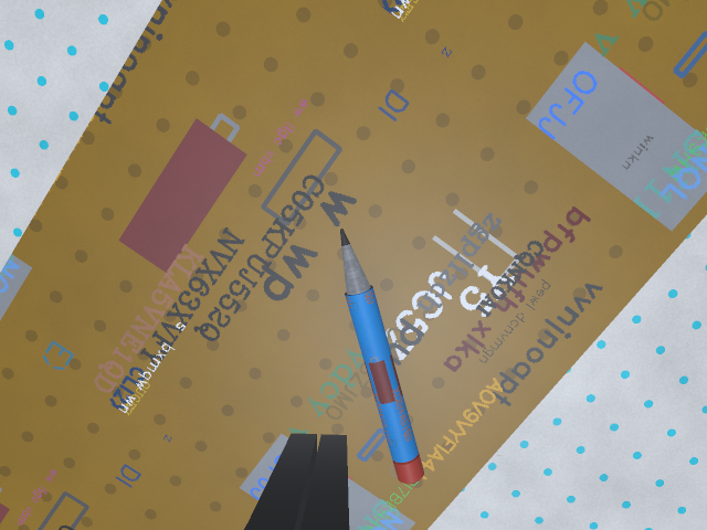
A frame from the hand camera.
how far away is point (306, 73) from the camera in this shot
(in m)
0.218 m.
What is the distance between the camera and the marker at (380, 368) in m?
0.231 m.
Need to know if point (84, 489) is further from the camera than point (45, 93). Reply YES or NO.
YES.
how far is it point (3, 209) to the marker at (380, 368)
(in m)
0.156 m.
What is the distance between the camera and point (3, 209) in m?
0.234 m.
